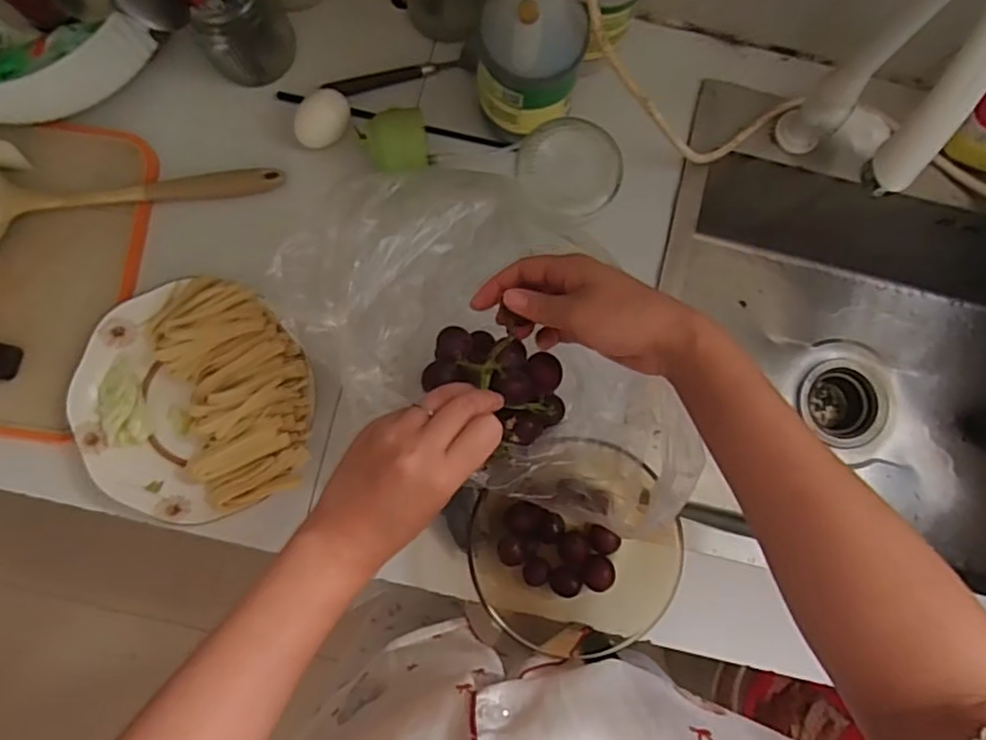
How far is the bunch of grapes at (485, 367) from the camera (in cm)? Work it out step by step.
Endpoints: (437, 334), (565, 414)
Actual size ≈ 10.9 cm
Apparent size = √((565 − 437)² + (414 − 334)²) = 151 px
Focal length ≈ 630 px
Depth = focal length × actual size ÷ apparent size = 630 × 10.9 ÷ 151 = 45.5 cm
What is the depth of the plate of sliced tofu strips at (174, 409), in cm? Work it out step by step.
Endpoints: (66, 400), (314, 400)
Actual size ≈ 21.5 cm
Apparent size = 314 − 66 = 248 px
Depth = focal length × actual size ÷ apparent size = 630 × 21.5 ÷ 248 = 54.6 cm
